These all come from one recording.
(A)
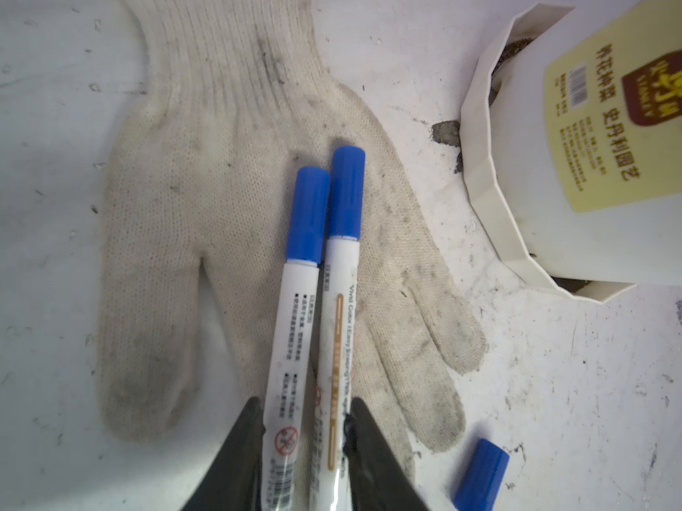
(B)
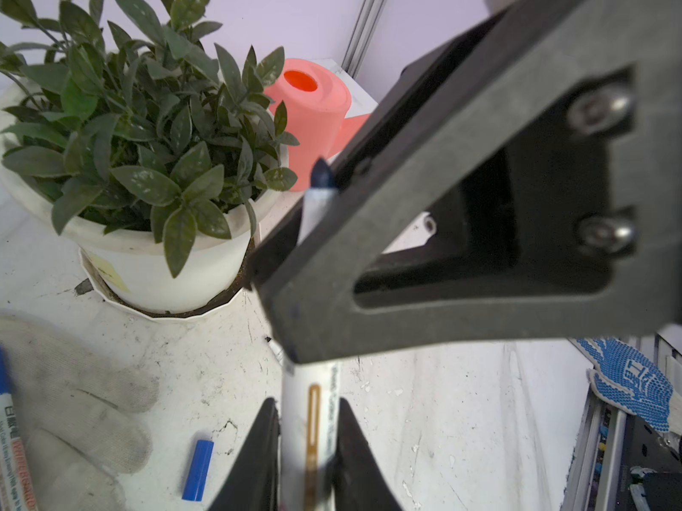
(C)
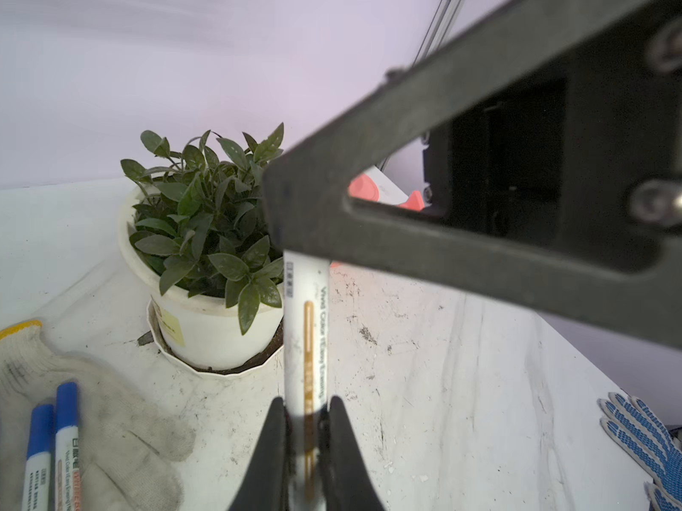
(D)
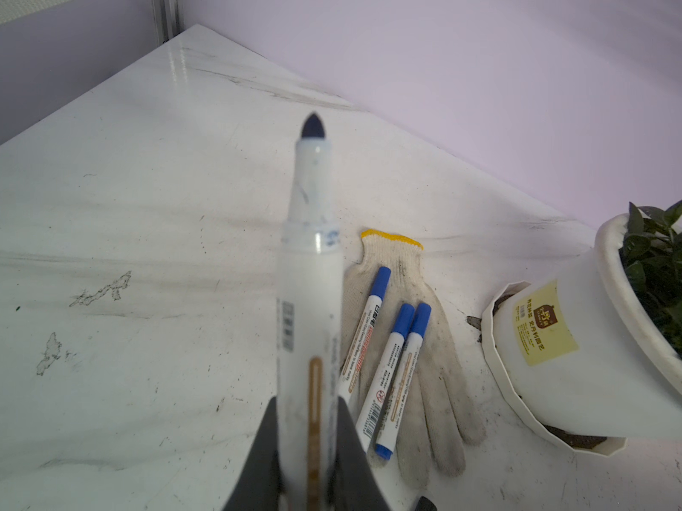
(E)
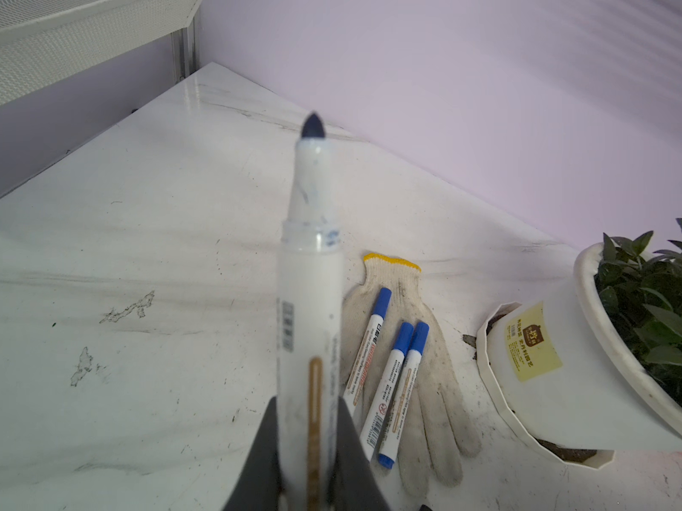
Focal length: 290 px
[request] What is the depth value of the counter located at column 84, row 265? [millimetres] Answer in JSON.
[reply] {"result_mm": 249}
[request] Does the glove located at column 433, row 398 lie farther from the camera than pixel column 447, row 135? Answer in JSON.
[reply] {"result": false}
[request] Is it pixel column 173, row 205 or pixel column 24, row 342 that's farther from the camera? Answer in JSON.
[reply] {"result": "pixel column 173, row 205"}
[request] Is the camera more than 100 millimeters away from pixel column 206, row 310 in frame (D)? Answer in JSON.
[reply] {"result": true}
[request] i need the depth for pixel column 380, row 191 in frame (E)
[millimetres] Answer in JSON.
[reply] {"result_mm": 453}
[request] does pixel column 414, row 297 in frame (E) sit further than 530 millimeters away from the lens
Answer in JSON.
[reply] {"result": false}
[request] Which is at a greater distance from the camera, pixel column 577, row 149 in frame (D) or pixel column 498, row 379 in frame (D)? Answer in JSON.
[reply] {"result": "pixel column 577, row 149 in frame (D)"}
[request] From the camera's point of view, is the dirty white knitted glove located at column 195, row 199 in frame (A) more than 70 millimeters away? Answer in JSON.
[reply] {"result": true}
